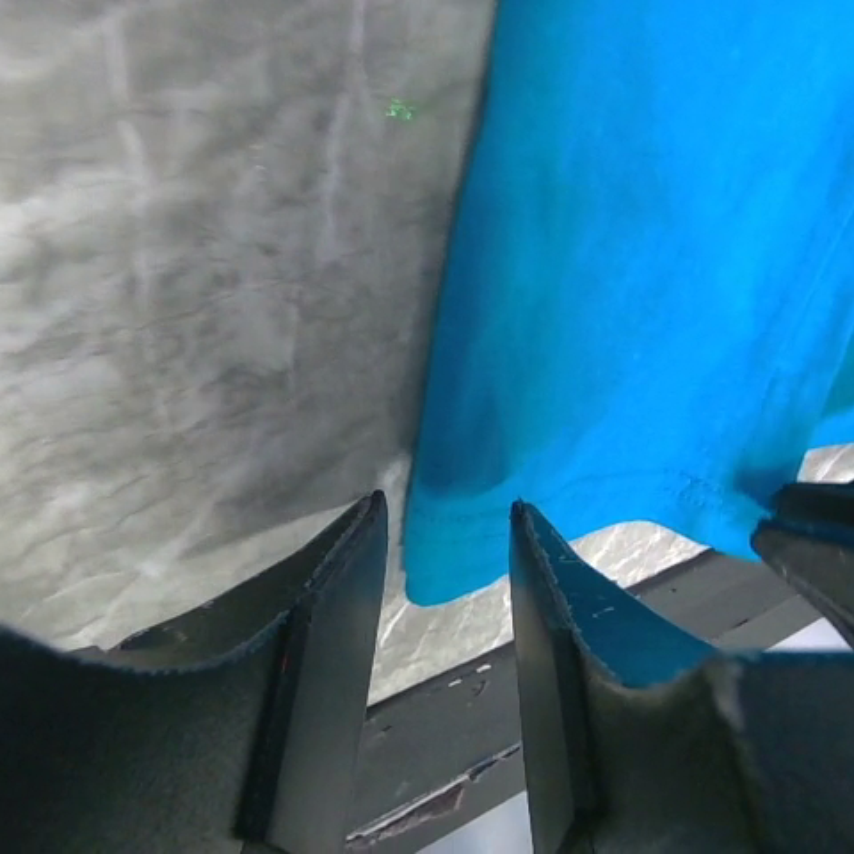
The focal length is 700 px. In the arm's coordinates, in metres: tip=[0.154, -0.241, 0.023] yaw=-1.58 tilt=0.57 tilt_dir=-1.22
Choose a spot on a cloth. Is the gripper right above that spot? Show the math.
Cloth: pixel (744, 214)
Spot straight below the gripper: (422, 482)
Offset right in the image ≈ 0.085 m
Offset up in the image ≈ 0.046 m
Image right, in the arm's axes = (cos(yaw), sin(yaw)) = (cos(-1.58), sin(-1.58)) = (-0.009, -1.000)
Image up, in the arm's axes = (-sin(yaw), cos(yaw)) = (1.000, -0.009)
Move = offset right · image right + offset up · image up = 0.085 · (-0.009, -1.000) + 0.046 · (1.000, -0.009) = (0.045, -0.085) m
Goal = tip + move = (0.154, -0.241) + (0.045, -0.085) = (0.199, -0.326) m
Length of the move = √(0.045² + (-0.085)²) = 0.096 m
Lined up (within 0.02 m)? 0.096 ≥ 0.02, so no
